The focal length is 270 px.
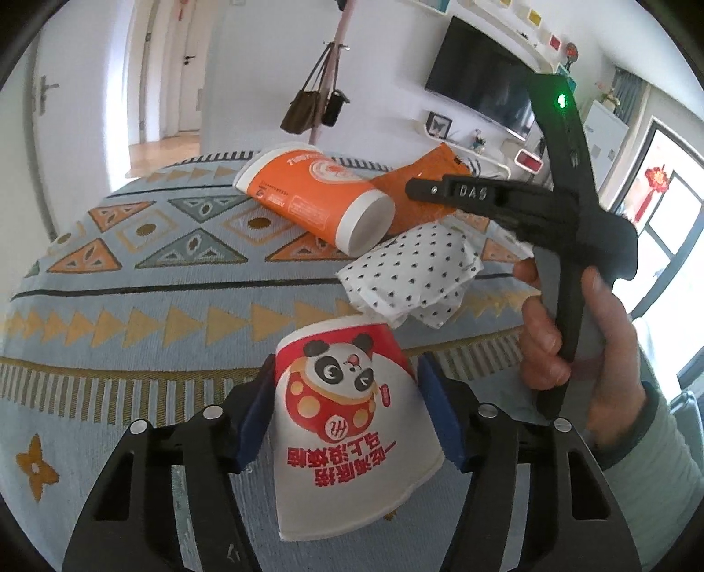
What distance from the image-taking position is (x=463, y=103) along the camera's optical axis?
1432 millimetres

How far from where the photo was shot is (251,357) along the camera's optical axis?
0.444 feet

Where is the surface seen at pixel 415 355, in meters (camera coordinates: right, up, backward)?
(0.040, -0.040, -0.163)

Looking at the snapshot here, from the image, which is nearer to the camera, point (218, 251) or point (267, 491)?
point (267, 491)

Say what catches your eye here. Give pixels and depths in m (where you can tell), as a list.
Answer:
- wrapper (423, 176)
- orange paper cup (308, 198): 0.183 m

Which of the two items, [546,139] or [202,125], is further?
[202,125]

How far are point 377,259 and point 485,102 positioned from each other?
207.4cm

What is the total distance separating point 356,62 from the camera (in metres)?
1.179

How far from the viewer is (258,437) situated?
78mm

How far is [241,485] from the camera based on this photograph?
89 mm

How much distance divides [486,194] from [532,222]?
3.2cm

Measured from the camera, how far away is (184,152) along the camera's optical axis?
1938 mm

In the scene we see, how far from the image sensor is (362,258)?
0.612ft

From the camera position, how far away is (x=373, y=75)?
126.2 centimetres

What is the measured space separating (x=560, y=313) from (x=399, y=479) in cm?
12.8

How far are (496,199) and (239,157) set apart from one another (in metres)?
0.285

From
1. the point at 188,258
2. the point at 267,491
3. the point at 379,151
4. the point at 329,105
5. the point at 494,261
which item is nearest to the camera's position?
the point at 267,491

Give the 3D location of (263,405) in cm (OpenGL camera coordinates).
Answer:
(-3.1, -4.0, -8.5)
